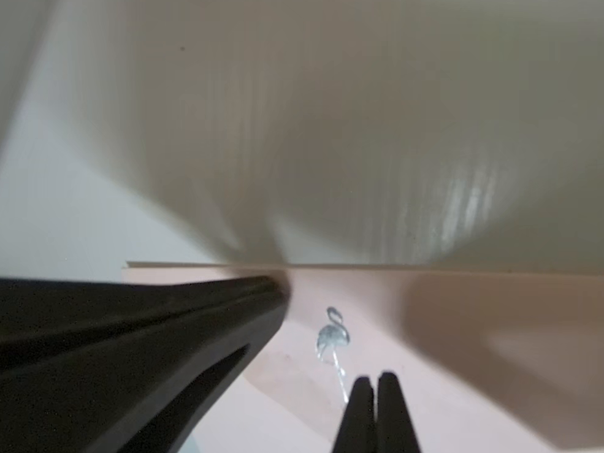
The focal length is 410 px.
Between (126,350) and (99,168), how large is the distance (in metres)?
0.088

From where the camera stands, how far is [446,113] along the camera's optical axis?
7.9 centimetres

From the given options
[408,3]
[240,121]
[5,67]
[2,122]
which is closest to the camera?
[408,3]

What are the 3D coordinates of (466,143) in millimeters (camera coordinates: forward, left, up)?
(79, -34, 16)

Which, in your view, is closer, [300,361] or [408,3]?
[408,3]

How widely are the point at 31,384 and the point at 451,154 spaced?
87 mm

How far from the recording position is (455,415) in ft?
0.372

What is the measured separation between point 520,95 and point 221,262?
0.349ft

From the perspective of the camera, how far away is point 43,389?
84 mm

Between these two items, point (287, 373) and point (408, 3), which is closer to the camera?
point (408, 3)

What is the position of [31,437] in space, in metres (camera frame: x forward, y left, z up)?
(0.080, 0.043, -0.031)

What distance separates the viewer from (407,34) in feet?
0.247

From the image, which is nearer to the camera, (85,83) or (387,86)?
(387,86)

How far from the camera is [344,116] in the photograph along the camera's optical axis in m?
0.093

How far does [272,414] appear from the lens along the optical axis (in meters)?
0.165

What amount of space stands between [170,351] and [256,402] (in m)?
0.078

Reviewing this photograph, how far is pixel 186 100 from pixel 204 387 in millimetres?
74

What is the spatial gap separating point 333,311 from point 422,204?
0.046 m

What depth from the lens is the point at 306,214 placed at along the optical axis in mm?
115

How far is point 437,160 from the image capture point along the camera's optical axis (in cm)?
8.5

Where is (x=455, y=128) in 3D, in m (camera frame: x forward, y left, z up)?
(0.079, -0.032, 0.019)

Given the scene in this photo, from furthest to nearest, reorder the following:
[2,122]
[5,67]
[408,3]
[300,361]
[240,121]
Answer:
[2,122], [5,67], [300,361], [240,121], [408,3]

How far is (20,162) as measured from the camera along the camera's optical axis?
0.193 m
